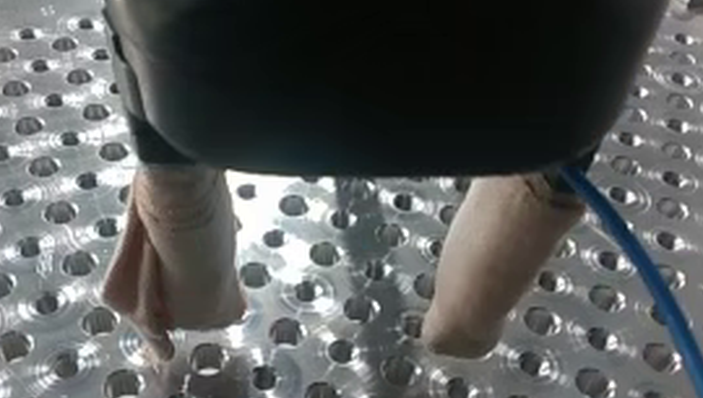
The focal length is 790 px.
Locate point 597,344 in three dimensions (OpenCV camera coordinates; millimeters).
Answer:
(60, 36, 195)

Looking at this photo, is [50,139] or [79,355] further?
[50,139]

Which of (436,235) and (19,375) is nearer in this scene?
(19,375)

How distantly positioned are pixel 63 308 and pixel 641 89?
20.2 centimetres

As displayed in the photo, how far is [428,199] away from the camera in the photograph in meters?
0.228

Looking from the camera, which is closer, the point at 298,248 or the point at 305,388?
the point at 305,388

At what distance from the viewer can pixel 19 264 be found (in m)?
0.194

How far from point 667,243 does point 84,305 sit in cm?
15.7

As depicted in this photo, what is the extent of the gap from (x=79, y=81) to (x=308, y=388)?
0.135 meters

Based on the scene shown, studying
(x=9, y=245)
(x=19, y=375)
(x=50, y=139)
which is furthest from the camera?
(x=50, y=139)

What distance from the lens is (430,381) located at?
18.2 centimetres

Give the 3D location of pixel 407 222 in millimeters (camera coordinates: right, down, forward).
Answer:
(15, 7, 220)

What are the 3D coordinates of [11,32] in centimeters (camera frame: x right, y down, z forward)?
(-11.6, -5.7, 26.9)

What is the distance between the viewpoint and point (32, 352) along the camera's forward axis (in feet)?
0.575

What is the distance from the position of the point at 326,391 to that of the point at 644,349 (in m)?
0.079

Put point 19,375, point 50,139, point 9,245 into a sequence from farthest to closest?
point 50,139
point 9,245
point 19,375

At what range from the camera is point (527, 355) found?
19.1 centimetres

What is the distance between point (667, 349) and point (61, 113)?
0.599 feet

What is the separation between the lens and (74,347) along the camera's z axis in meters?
0.178

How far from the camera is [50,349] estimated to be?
17.6 cm

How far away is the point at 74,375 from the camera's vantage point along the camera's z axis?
172 millimetres

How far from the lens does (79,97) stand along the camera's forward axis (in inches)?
9.72
